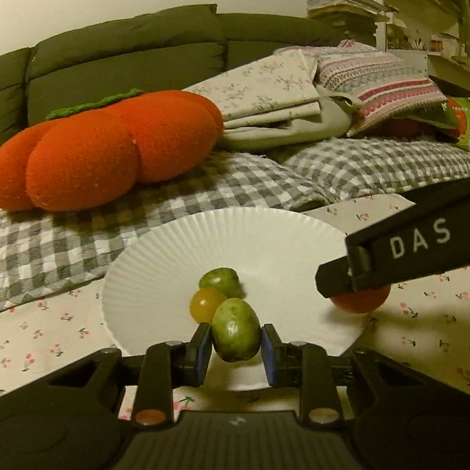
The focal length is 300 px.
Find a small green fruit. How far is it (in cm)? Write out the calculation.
Position in the image: (222, 282)
Opposite edges: (204, 275), (242, 287)
Size in pixels = sqrt((242 - 204)^2 + (287 - 275)^2) = 40 px
Real size: about 3.4 cm
Distance = focal length * real size / size in pixels = 300 * 3.4 / 40 = 25.5 cm
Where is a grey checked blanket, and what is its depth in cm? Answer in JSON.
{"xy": [23, 248], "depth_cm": 26.2}
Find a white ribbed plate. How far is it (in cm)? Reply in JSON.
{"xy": [162, 264], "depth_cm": 26.3}
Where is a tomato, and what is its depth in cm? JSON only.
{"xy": [360, 302], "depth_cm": 14.4}
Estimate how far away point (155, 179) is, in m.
0.318
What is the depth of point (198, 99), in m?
0.379
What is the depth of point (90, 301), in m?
0.256
